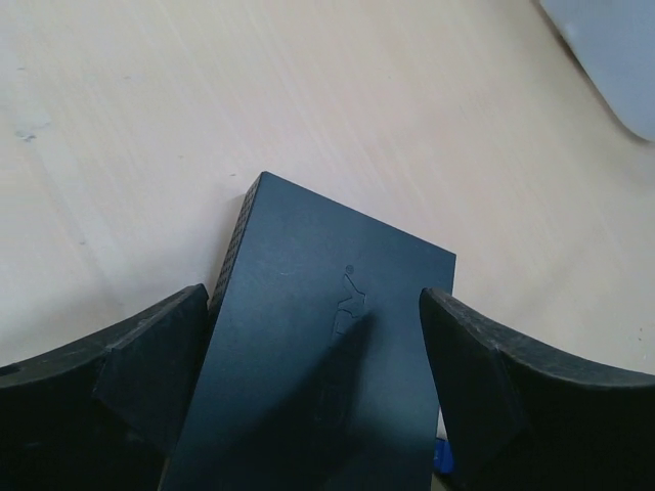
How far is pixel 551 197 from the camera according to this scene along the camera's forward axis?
0.866 ft

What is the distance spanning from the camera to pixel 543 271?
0.801 feet

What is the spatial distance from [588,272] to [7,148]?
315 millimetres

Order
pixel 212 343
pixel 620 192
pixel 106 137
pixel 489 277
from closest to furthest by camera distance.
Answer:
pixel 212 343 → pixel 106 137 → pixel 489 277 → pixel 620 192

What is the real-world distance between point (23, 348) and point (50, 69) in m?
0.099

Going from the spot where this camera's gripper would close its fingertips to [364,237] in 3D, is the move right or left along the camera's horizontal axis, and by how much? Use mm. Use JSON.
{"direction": "right", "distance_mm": 20}

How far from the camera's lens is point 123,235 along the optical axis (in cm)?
14.3

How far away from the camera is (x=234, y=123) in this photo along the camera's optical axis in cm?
17.2

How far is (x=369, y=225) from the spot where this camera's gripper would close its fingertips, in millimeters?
37

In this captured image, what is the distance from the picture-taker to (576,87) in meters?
0.312

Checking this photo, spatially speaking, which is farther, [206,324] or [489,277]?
[489,277]

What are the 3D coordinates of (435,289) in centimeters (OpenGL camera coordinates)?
(3.7, -1.3, -14.0)

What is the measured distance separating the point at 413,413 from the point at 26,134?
0.171 m

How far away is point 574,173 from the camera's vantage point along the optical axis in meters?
0.283

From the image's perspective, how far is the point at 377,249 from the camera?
0.161 metres

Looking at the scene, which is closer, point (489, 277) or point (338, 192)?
point (338, 192)

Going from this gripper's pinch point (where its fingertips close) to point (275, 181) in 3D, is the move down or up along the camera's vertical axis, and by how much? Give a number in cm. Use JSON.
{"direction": "up", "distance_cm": 4.2}

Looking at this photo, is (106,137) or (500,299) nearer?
(106,137)

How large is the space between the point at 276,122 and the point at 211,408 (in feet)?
0.404

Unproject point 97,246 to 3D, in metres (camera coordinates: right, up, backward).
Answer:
(-0.081, 0.002, -0.138)

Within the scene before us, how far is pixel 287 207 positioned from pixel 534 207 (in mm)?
181

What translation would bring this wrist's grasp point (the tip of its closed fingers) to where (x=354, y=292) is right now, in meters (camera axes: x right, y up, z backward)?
(0.015, 0.001, -0.003)

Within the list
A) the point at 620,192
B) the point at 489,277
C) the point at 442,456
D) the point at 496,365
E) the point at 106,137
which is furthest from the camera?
the point at 620,192

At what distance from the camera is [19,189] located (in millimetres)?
132

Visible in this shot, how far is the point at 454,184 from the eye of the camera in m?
0.225

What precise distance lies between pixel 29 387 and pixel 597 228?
0.325 meters

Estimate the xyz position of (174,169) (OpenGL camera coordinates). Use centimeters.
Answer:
(-6.1, 3.2, -15.6)
